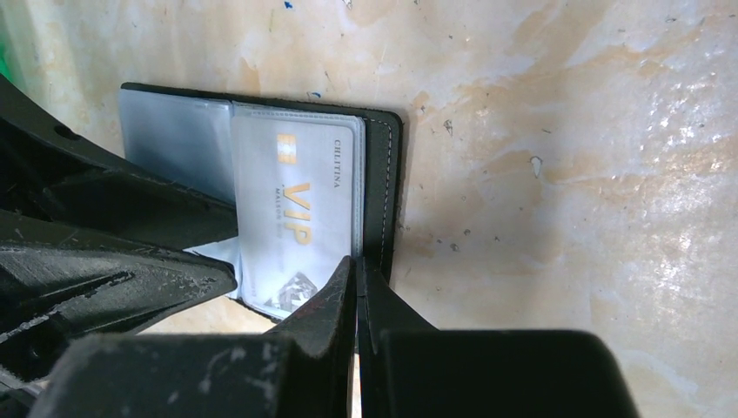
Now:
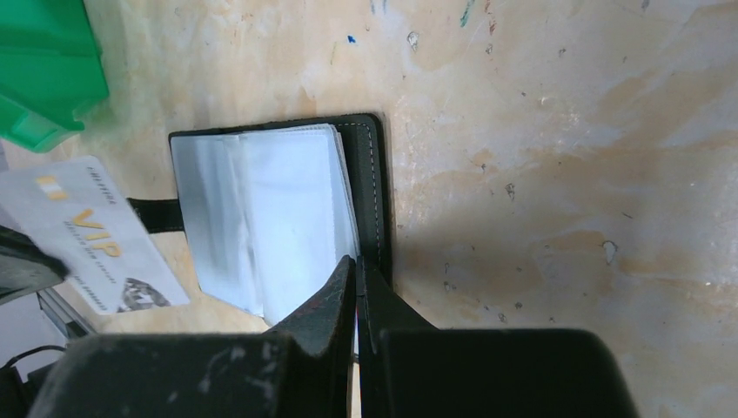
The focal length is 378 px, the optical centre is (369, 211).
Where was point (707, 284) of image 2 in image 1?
[612, 178]
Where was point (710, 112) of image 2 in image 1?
[597, 33]
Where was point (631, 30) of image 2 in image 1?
out of view
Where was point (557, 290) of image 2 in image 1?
[498, 210]
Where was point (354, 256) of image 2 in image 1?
moved
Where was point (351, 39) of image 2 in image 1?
[287, 5]
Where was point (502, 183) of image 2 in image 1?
[440, 120]
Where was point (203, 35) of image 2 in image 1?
[129, 17]
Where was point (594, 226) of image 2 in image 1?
[522, 146]
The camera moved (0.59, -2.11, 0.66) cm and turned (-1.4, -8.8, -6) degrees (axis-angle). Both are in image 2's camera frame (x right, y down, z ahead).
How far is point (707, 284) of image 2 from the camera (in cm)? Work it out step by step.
Same point in image 1: (612, 178)
Lens distortion: small
With the camera's turn undone = (612, 178) rotated by (1.4, 8.8, 6) degrees = (707, 196)
Parallax in y = 196 - 284 = -88 px
Pixels from centre = 196 - 211 = -15 px
Depth = (focal length * move down - pixels from centre * move ahead) / parallax = (378 * (-2.11) - (-15) * 0.66) / (-88) = (-797.58 - (-9.9)) / (-88) = -787.68 / (-88) = 9.0 cm
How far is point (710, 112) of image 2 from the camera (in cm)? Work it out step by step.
Same point in image 1: (597, 33)
Lens distortion: small
With the camera's turn undone = (597, 33) rotated by (1.4, 8.8, 6) degrees = (710, 31)
Parallax in y = 31 - 112 = -81 px
Pixels from centre = 31 - 211 = -180 px
Depth = (focal length * move down - pixels from centre * move ahead) / parallax = (378 * (-2.11) - (-180) * 0.66) / (-81) = (-797.58 - (-118.8)) / (-81) = -678.78 / (-81) = 8.4 cm
